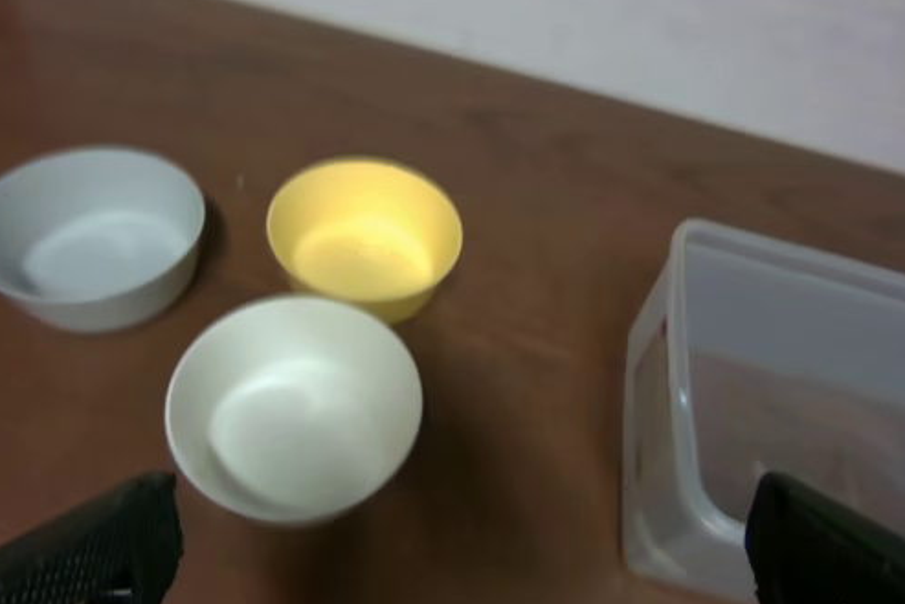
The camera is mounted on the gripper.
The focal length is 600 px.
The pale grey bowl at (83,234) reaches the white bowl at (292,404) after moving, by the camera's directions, 0.148m right, 0.099m down and 0.049m back.
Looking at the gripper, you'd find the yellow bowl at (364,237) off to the left in this shot.
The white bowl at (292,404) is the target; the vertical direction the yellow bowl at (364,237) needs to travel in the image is down.
